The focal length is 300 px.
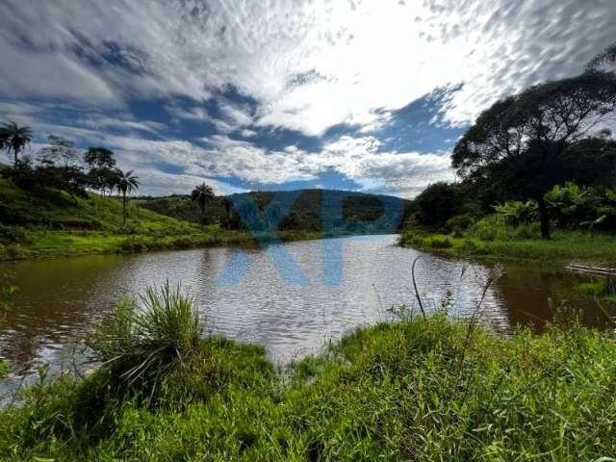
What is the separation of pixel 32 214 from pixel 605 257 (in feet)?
196

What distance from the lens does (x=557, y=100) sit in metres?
19.7

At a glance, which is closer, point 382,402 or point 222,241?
point 382,402

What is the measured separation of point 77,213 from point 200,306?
53339 millimetres

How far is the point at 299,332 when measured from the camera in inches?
298

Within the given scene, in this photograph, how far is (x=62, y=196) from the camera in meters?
53.2

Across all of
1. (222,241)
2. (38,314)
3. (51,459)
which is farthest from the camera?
(222,241)

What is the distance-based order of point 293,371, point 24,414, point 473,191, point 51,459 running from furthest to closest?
point 473,191 → point 293,371 → point 24,414 → point 51,459

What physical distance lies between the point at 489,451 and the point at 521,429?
1.44 feet

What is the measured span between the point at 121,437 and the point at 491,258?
69.7 feet

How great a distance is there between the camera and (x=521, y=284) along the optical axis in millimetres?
11703

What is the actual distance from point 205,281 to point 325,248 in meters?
21.6

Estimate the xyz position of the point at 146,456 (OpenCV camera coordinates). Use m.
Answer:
(-1.51, 2.11, 2.80)

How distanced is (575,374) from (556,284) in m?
10.8

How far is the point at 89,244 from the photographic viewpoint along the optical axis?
112 feet

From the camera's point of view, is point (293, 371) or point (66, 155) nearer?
point (293, 371)

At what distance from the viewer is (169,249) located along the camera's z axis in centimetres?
3778

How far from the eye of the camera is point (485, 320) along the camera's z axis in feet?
25.8

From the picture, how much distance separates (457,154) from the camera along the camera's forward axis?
83.7ft

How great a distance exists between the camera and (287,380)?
473 centimetres

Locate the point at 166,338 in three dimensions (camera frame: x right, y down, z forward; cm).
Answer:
(-219, 167, 465)

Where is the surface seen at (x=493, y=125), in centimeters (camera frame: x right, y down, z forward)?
(1408, -801, 2277)
